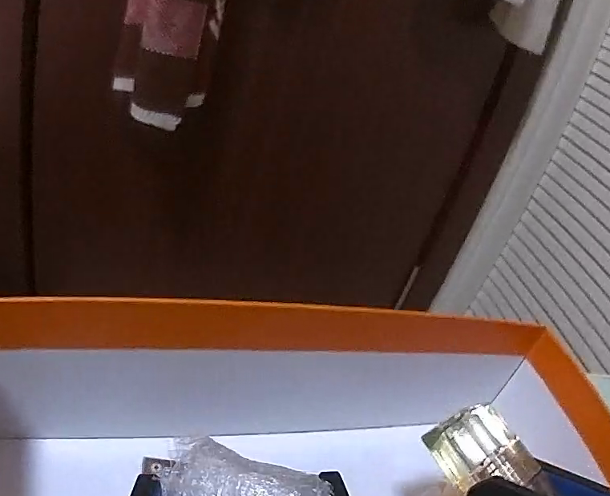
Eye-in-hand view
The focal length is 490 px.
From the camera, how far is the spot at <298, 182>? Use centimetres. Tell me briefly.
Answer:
The distance between the lens and the spot at <298, 182> is 74.1 centimetres.
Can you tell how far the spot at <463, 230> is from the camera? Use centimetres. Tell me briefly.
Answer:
In this image, the depth of the spot at <463, 230> is roughly 86.5 centimetres.
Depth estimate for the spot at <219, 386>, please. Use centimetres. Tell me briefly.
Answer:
The distance between the lens and the spot at <219, 386> is 16.2 centimetres.
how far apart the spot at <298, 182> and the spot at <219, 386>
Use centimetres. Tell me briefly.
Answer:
A string stretched from the spot at <298, 182> to the spot at <219, 386> would measure 59.8 centimetres.
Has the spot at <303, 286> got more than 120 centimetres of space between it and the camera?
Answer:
No
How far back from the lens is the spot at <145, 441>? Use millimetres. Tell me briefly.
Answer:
The distance from the camera to the spot at <145, 441> is 164 millimetres.
